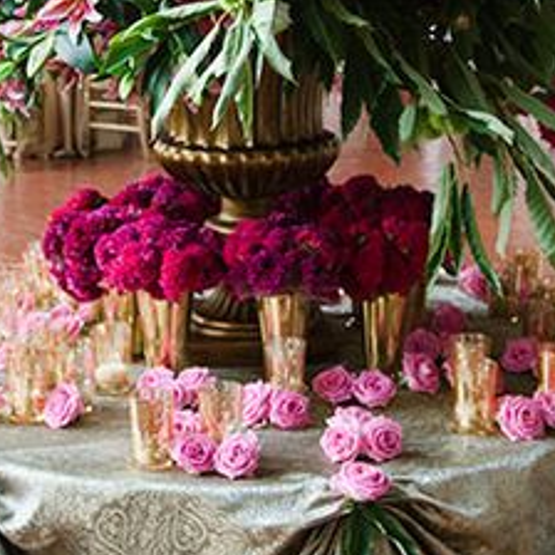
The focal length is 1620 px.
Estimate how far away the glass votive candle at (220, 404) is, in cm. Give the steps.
Endpoints: (214, 375), (214, 441)
Actual span ≈ 10.2 cm
Span in pixels = 441 - 375 = 66 px
Depth = focal length · actual span / span in pixels = 1620 · 10.2 / 66 = 250.4 cm
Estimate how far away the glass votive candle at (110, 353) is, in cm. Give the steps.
Endpoints: (109, 319), (112, 396)
Actual span ≈ 13.3 cm
Span in pixels = √((112 - 109)² + (396 - 319)²) = 77 px
Depth = focal length · actual span / span in pixels = 1620 · 13.3 / 77 = 279.8 cm
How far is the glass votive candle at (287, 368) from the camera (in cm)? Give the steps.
Endpoints: (286, 336), (286, 390)
Actual span ≈ 8.7 cm
Span in pixels = 390 - 336 = 54 px
Depth = focal length · actual span / span in pixels = 1620 · 8.7 / 54 = 261.0 cm
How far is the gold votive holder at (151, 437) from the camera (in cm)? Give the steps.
Endpoints: (151, 398), (151, 471)
Actual span ≈ 10.9 cm
Span in pixels = 471 - 398 = 73 px
Depth = focal length · actual span / span in pixels = 1620 · 10.9 / 73 = 241.9 cm
